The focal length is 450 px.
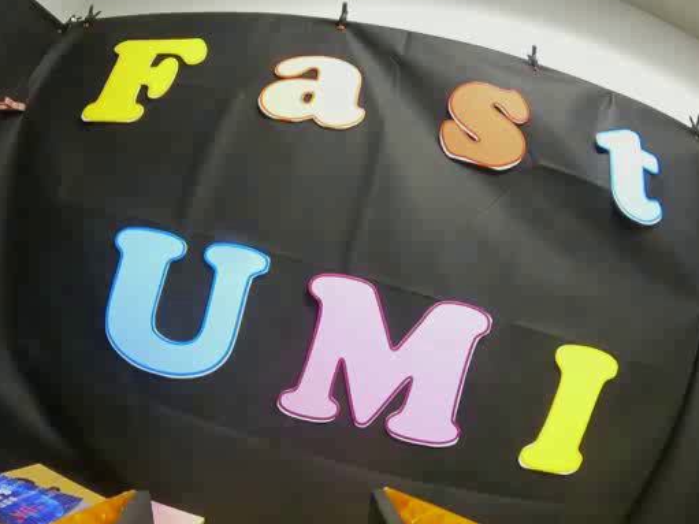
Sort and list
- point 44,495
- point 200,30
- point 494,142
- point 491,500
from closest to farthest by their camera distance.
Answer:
point 44,495
point 491,500
point 494,142
point 200,30

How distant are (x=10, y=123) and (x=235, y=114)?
777mm

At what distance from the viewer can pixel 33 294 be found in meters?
0.926

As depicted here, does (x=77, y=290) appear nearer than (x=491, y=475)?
No

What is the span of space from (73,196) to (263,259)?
0.564m

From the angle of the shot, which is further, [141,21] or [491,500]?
[141,21]

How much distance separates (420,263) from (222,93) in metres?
0.652

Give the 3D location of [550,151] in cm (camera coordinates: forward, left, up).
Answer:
(88.7, -44.3, 28.3)

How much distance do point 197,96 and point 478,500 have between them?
3.980 ft

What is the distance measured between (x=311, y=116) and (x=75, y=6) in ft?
4.014

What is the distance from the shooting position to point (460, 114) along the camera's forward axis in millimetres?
914

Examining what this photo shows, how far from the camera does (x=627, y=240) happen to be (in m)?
0.838

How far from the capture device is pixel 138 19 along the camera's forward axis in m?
1.113

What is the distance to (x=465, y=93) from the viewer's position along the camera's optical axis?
92.3 centimetres

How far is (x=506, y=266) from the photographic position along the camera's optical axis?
2.780 feet

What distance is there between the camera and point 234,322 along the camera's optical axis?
856mm

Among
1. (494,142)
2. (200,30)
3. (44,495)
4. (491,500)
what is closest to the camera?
(44,495)

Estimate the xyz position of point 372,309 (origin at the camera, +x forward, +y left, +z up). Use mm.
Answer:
(842, -45, -102)

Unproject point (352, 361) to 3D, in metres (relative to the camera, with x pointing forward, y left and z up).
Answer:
(0.824, -0.008, -0.213)

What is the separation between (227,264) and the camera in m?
0.882

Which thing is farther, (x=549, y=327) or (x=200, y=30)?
(x=200, y=30)

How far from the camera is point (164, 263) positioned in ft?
2.940

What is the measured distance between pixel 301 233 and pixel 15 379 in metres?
0.846
